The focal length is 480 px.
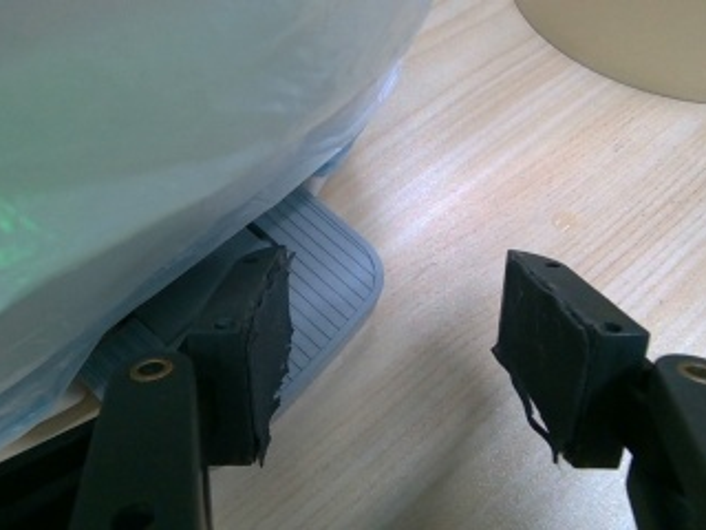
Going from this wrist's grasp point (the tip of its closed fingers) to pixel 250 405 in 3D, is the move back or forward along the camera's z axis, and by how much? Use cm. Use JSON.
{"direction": "back", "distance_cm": 4.3}

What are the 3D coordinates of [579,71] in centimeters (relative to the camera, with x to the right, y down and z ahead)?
(8.6, -7.4, 18.1)

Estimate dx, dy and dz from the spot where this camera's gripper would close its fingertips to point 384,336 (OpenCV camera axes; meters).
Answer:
(-0.003, 0.011, 0.007)

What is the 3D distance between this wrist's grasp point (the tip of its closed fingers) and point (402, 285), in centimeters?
1.5

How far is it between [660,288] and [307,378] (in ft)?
0.325

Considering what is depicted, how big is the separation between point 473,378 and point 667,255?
0.236ft

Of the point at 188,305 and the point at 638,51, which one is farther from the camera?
the point at 638,51

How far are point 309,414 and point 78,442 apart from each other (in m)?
0.055

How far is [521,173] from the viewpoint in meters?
0.151

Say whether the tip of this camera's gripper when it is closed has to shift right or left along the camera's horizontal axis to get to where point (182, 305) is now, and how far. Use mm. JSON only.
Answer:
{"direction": "left", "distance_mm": 47}

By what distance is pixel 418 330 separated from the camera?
0.121 meters

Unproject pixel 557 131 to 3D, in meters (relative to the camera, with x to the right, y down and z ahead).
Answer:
(0.070, -0.046, 0.162)

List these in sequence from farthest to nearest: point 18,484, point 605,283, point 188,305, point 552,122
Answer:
point 552,122
point 605,283
point 188,305
point 18,484

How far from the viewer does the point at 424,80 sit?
174 millimetres

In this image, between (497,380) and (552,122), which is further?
(552,122)

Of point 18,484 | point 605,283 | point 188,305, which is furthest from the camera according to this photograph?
point 605,283

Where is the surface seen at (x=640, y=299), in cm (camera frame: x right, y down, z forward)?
(7.8, 0.9, 12.8)

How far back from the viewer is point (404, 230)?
0.450 ft

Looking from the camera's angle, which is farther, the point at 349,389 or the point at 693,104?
the point at 693,104

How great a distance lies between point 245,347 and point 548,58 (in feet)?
0.572

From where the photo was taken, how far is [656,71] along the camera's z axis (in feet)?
0.545

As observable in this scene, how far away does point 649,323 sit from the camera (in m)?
0.124

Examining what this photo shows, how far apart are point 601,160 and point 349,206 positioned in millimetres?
85

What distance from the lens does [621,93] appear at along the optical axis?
0.174 m

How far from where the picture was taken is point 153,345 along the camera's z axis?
0.096 m

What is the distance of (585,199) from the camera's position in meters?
0.146

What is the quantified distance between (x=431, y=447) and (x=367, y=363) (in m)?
0.024
